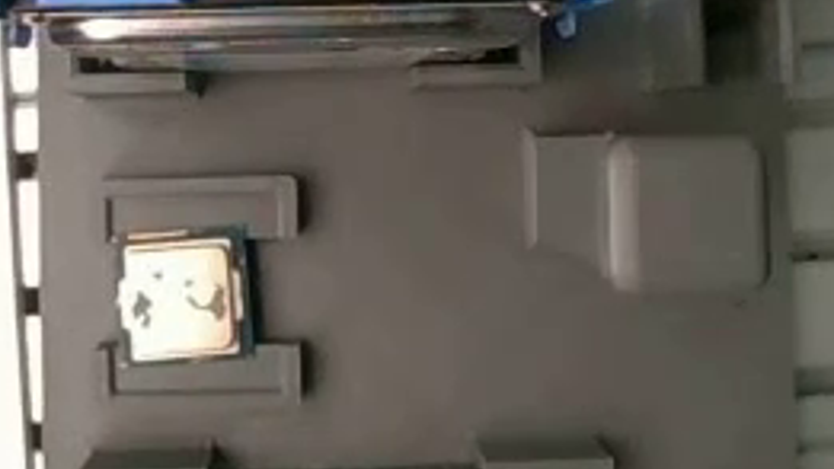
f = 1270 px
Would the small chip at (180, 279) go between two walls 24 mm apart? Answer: Nope
